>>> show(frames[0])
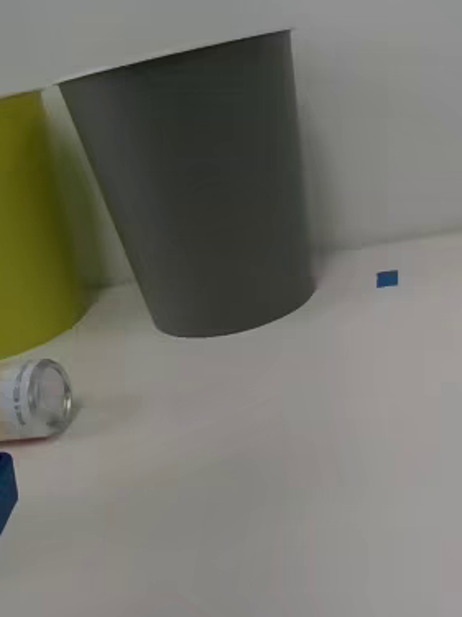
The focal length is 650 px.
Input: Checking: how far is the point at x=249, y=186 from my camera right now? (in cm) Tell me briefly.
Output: Somewhere near 50.5 cm.
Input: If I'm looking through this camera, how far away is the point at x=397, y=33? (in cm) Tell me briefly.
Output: Somewhere near 58.7 cm.
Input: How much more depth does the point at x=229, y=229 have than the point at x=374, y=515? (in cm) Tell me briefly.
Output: The gap is 20.4 cm.
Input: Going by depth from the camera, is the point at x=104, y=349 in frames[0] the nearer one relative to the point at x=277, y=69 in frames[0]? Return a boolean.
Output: False
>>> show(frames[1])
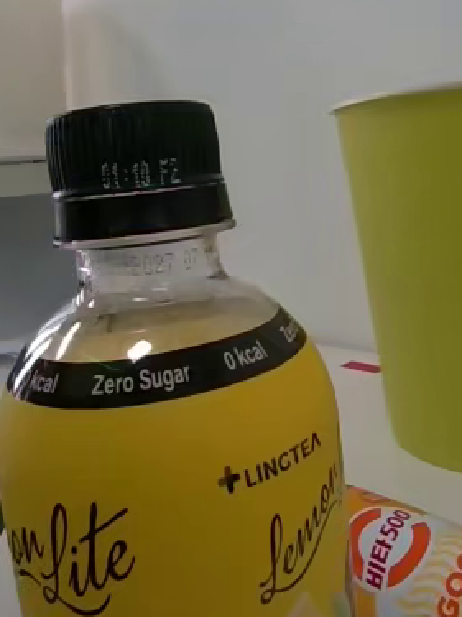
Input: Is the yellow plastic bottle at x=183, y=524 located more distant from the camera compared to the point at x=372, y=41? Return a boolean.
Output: False
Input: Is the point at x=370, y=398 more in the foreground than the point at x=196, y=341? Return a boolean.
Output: False
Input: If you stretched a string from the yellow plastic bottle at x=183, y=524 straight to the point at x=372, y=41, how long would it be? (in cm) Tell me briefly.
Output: Around 55.5 cm, point to point.
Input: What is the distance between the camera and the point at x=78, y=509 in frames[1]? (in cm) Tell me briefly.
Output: About 9.8 cm from the camera.
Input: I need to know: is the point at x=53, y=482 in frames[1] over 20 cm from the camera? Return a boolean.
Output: False
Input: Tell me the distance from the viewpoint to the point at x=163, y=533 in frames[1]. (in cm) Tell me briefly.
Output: The depth is 9.6 cm.
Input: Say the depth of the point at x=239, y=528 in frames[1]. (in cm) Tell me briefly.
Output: About 9.8 cm from the camera.
